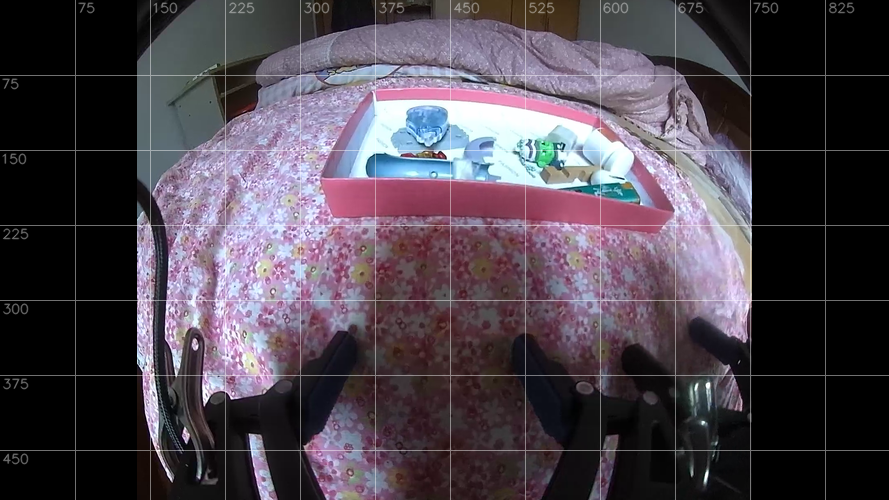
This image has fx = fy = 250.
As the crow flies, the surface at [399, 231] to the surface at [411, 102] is 181 mm.
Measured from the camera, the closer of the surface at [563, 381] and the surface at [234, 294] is the surface at [563, 381].
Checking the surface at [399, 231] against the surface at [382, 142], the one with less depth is the surface at [399, 231].
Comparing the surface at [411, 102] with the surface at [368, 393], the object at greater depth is the surface at [411, 102].
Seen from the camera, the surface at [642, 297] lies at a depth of 137 mm.
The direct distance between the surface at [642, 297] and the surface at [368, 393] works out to 185 mm.
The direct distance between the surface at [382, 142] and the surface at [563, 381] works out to 223 mm.
